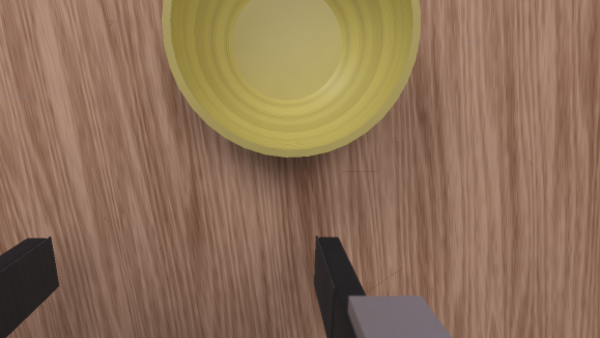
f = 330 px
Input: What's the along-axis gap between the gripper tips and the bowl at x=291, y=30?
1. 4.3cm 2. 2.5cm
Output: 1.
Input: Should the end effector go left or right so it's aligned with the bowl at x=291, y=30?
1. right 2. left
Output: 1.
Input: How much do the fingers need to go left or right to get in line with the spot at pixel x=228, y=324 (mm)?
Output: right: 11mm
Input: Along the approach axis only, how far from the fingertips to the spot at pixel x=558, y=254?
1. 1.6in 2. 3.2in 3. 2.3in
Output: 1.
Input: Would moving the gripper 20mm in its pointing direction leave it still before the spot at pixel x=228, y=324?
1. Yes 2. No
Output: 1.
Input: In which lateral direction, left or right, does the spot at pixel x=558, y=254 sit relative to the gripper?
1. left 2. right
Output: 2.
